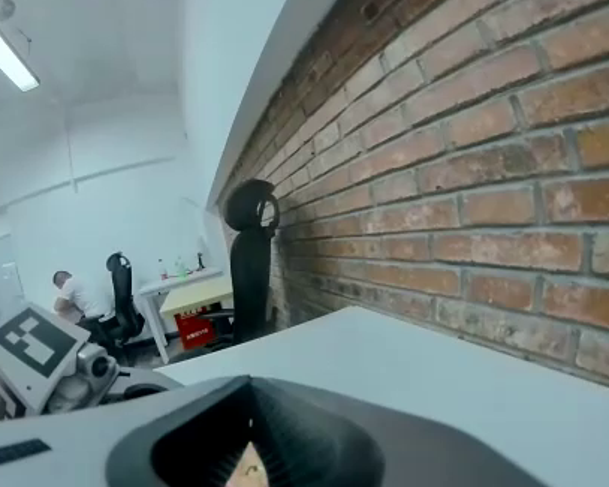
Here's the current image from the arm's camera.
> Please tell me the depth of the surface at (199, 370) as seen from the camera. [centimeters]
36.4
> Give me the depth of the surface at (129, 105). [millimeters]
1862
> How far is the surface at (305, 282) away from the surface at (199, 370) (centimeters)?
51.9
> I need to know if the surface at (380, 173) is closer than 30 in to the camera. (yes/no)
Yes
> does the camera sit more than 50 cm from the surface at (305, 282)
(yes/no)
Yes
